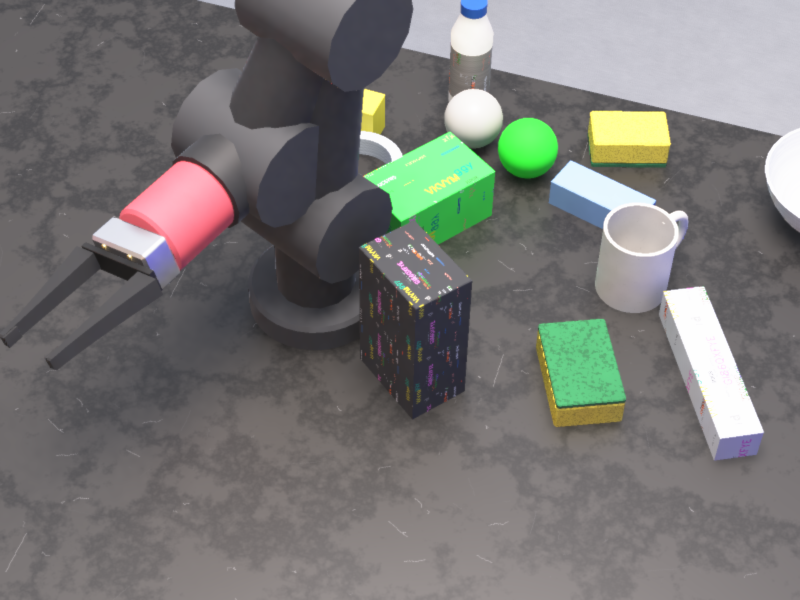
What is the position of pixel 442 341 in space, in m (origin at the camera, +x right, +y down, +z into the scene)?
(0.040, 0.039, 1.465)

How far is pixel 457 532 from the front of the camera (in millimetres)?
1441

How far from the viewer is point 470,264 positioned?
5.467 feet

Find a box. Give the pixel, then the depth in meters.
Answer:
(414, 318), 1.415 meters

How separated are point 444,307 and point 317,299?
184 millimetres

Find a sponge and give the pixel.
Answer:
[580, 373]

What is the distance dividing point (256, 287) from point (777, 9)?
87.41 inches

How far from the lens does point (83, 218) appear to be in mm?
1705

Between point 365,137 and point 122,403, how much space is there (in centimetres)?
43.3

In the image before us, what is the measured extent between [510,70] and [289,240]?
1.92 m

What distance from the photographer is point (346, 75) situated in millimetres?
1341

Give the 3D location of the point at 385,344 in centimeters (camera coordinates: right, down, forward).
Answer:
(-1.4, 4.3, 150.2)

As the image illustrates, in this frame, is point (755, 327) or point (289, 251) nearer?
point (289, 251)

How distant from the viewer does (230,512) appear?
4.766 ft

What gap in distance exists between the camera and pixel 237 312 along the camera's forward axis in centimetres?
161.7

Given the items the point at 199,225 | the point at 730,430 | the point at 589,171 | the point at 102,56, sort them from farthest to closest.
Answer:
the point at 102,56 → the point at 589,171 → the point at 730,430 → the point at 199,225

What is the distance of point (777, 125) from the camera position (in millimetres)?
3220

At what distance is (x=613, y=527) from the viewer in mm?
1447
